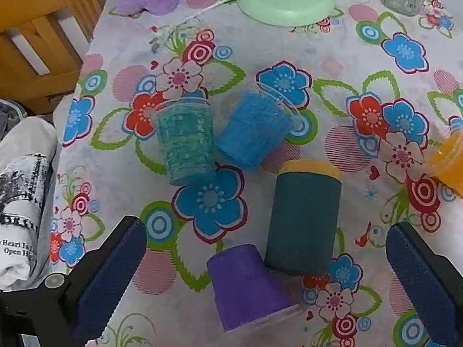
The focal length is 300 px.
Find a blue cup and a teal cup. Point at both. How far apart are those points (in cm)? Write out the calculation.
Blue cup: pixel (255, 132), depth ≈ 30.0 cm
Teal cup: pixel (185, 141), depth ≈ 29.0 cm
Difference in the image plane ≈ 7.1 cm
Depth difference = 30.0 - 29.0 = 1.0 cm
Straight-line distance = sqrt(difference in the image plane^2 + depth difference^2) = sqrt(7.1^2 + 1.0^2) = 7.2 cm
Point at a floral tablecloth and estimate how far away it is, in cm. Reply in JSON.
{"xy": [430, 69], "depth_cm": 41.9}
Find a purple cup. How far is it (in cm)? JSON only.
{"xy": [247, 288], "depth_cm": 22.8}
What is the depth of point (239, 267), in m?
0.242
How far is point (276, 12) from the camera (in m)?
0.446
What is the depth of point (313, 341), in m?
0.249
